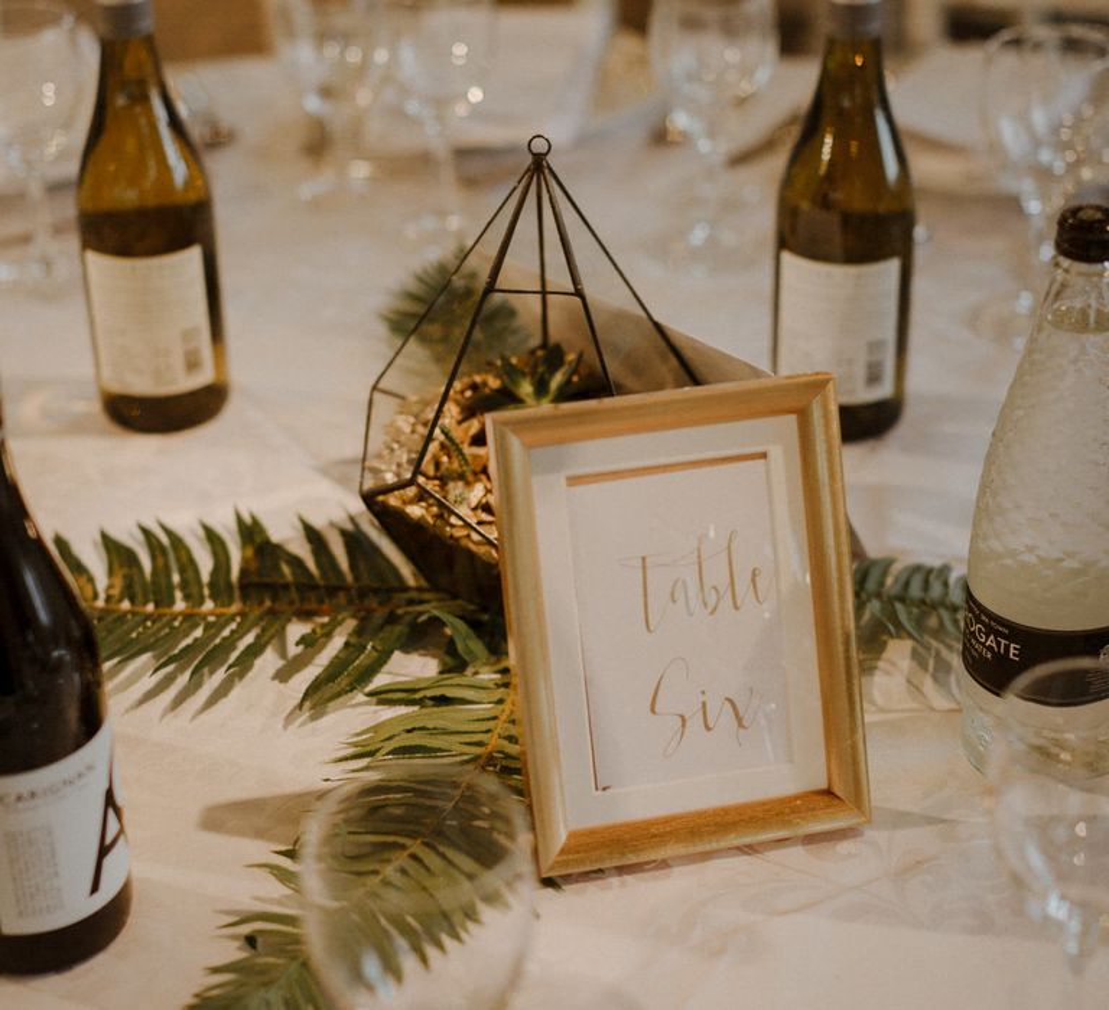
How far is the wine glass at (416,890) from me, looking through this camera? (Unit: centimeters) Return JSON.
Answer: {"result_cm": 81.6}
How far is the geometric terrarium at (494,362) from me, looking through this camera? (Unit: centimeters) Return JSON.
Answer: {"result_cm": 109.6}
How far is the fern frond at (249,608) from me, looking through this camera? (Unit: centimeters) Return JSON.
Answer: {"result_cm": 109.2}
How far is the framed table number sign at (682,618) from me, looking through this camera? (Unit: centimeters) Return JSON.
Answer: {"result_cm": 93.1}
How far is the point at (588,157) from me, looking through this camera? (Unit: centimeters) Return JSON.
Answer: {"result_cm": 161.7}
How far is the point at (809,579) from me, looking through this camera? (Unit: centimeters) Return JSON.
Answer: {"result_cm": 93.4}
